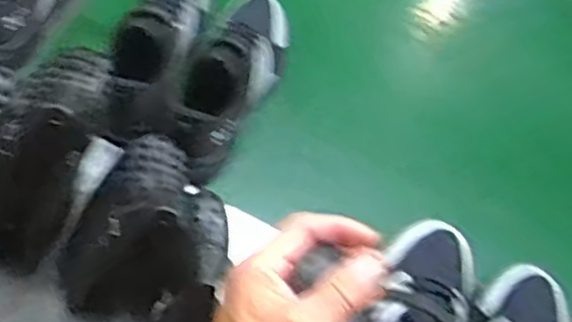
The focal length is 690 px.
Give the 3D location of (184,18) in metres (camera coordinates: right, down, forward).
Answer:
(-0.124, -0.172, 0.818)

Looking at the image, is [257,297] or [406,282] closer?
[257,297]

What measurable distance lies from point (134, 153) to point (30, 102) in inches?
4.75

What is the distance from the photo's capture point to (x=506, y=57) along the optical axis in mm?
1171

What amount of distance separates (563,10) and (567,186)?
0.892 ft

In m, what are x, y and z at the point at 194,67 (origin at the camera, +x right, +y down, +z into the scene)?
(-0.100, -0.101, 0.729)

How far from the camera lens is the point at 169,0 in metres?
0.802

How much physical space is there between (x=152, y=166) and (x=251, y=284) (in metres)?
0.256

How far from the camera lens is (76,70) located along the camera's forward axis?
605mm

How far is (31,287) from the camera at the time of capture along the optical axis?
0.690m

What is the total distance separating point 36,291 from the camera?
689 mm

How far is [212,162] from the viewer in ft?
2.527

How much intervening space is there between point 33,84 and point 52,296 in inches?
9.34

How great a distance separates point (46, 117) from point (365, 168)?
0.450 m

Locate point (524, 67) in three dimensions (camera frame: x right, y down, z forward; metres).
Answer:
(0.369, -0.152, 1.167)

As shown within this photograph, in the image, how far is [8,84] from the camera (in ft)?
2.200

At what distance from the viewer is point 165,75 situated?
78.9cm

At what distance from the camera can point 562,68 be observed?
1130 mm

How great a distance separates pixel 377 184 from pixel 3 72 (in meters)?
0.470
